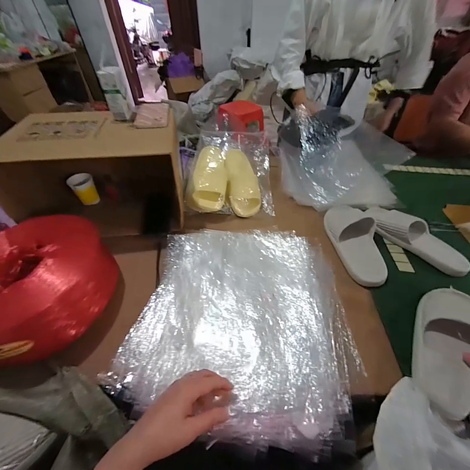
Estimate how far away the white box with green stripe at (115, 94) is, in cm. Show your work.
Edge pixels: (106, 66), (124, 121)
Actual size across the line of sight: about 15.1 cm
Size in pixels = sqrt((124 - 106)^2 + (121 - 66)^2) = 58 px
Focal length: about 230 px
Distance = focal length * actual size / size in pixels = 230 * 15.1 / 58 = 59.9 cm
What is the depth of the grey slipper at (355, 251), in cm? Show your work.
Edge pixels: (344, 206), (366, 287)
Actual size across the line of sight: about 22.3 cm
Size in pixels = sqrt((366 - 344)^2 + (287 - 206)^2) = 84 px
Distance = focal length * actual size / size in pixels = 230 * 22.3 / 84 = 61.1 cm
